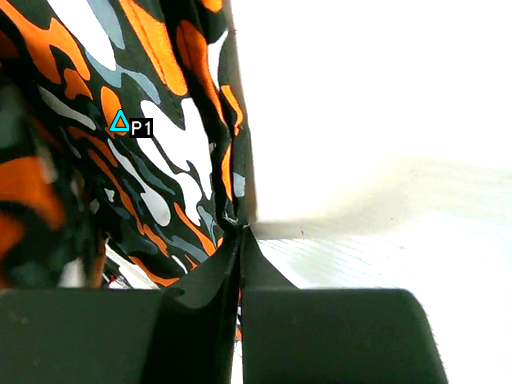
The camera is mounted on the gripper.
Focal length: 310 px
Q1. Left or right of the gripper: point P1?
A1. Left.

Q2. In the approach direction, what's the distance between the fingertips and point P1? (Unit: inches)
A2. About 1.1 inches.

